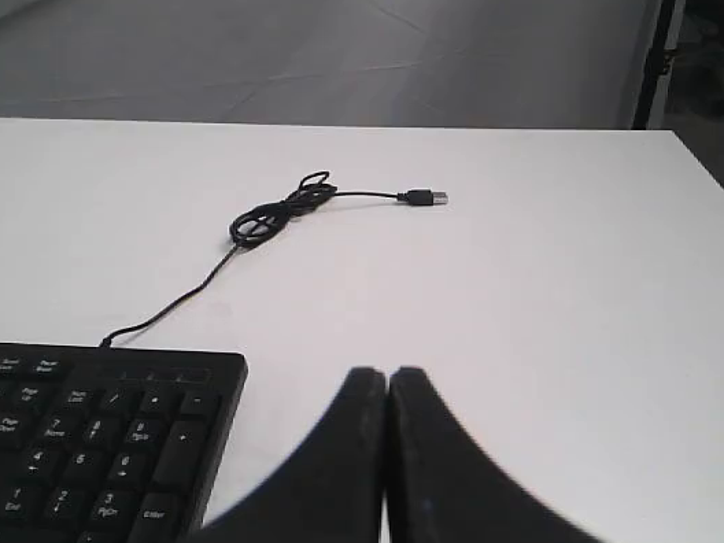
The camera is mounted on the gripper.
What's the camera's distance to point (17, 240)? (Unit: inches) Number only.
18.7
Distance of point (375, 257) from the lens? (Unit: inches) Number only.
18.3
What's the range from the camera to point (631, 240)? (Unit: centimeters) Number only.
48.7
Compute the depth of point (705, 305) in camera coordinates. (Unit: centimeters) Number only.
42.3
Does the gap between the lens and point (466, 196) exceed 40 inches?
Nope.
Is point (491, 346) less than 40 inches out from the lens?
Yep.
